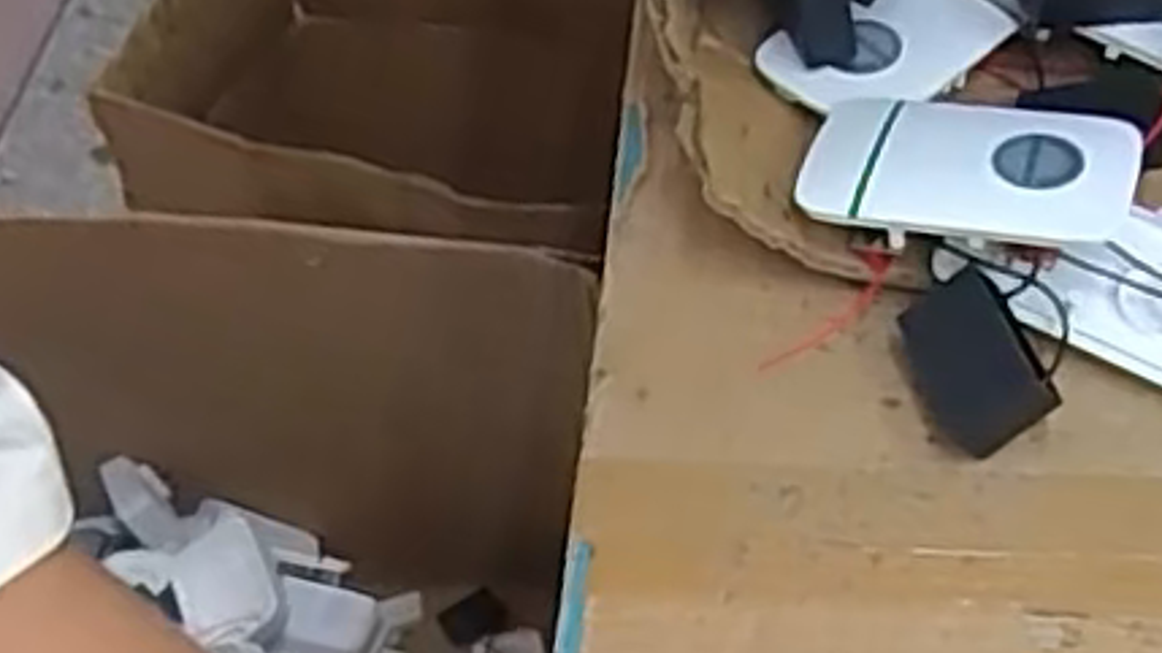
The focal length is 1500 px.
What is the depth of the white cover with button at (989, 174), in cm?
44.4
